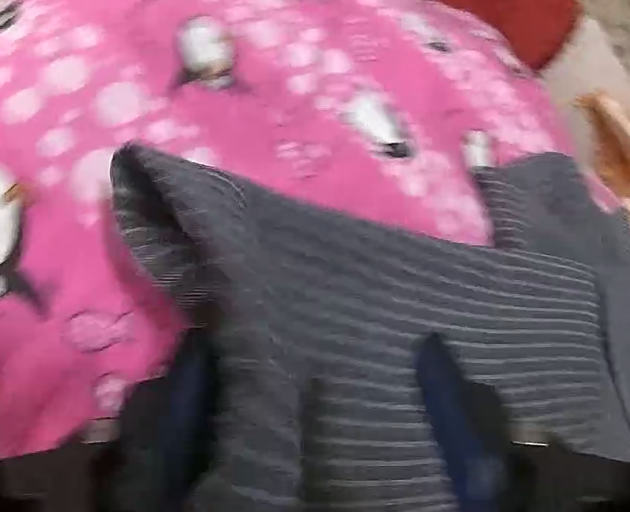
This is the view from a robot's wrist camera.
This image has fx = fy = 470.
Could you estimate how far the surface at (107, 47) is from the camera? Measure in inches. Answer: 6.5 in
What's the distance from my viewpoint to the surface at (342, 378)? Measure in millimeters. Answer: 155 mm
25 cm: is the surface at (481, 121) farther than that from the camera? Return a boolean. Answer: True
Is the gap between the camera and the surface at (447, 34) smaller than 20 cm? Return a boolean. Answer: False
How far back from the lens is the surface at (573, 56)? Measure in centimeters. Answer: 76.8 cm
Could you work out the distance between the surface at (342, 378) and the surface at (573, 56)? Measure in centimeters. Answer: 89.8 cm
